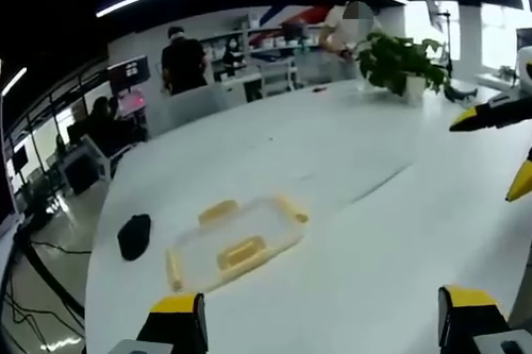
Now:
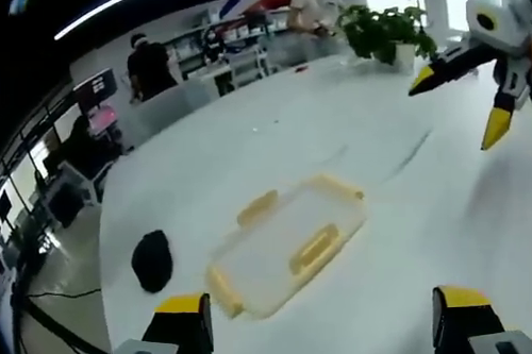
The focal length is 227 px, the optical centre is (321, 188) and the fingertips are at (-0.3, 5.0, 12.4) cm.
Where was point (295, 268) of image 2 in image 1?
[222, 264]
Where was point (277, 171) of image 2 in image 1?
[253, 183]
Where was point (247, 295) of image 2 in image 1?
[187, 276]
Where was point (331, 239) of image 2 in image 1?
[257, 248]
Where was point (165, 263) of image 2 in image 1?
[143, 240]
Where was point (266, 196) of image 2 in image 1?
[223, 203]
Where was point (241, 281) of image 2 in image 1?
[187, 265]
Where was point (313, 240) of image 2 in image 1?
[240, 245]
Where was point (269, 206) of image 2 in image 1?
[228, 212]
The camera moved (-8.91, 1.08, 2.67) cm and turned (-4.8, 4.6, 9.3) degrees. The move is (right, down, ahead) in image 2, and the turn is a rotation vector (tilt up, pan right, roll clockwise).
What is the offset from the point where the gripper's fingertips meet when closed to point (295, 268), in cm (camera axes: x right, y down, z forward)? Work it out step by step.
Same point in image 1: (222, 264)
Lens distortion: too large to triangulate
Depth ≈ 19.2 cm
Right of the camera ≈ -2.4 cm
Down from the camera ≈ 7.1 cm
Offset = (right, down, depth) − fingertips = (-2.4, 7.1, 19.2) − (-0.3, 5.0, 12.4) = (-2.1, 2.1, 6.8) cm
Would the fingertips close on that exact spot? no
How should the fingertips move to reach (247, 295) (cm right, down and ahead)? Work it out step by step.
Same point in image 1: (187, 276)
Lens distortion: too large to triangulate
Depth ≈ 20.1 cm
Right of the camera ≈ -7.5 cm
Down from the camera ≈ 10.7 cm
Offset = (right, down, depth) − fingertips = (-7.5, 10.7, 20.1) − (-0.3, 5.0, 12.4) = (-7.2, 5.7, 7.7) cm
Would the fingertips close on that exact spot? no
